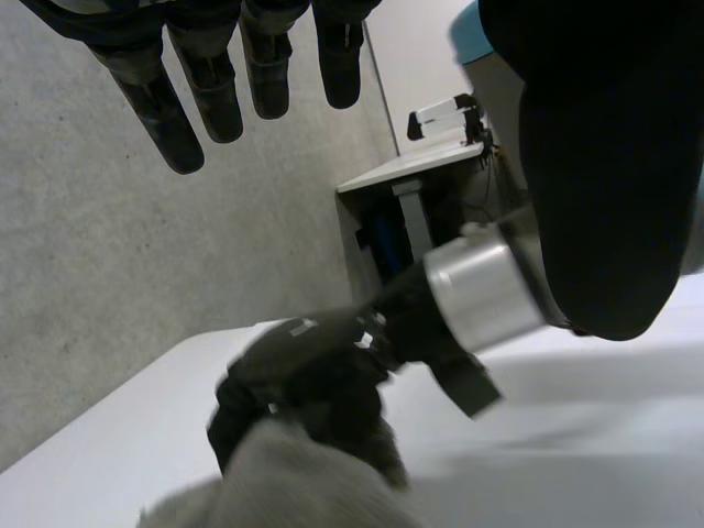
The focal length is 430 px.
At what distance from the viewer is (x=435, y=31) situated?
2.358m

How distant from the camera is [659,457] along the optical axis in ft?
1.004

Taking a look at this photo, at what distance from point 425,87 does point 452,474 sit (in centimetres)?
247.5

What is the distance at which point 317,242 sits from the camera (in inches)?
60.67

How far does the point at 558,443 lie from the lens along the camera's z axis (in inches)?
13.60

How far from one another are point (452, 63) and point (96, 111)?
2.053 meters

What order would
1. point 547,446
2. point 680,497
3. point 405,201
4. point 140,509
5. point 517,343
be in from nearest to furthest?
point 680,497, point 547,446, point 140,509, point 517,343, point 405,201

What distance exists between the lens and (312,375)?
0.233 m

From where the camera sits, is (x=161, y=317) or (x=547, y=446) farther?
(x=161, y=317)

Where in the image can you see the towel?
(286, 484)

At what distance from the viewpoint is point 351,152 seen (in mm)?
2000

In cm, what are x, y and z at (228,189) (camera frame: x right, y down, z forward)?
(-32.8, -20.5, 113.2)

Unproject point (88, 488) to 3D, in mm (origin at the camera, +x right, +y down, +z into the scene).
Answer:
(-296, 248, 479)

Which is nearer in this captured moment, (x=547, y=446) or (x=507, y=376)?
(x=547, y=446)

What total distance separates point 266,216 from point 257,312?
29.8 centimetres

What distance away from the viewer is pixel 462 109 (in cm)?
182.7

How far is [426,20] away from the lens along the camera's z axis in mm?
2358

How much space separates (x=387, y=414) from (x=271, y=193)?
99.3 centimetres
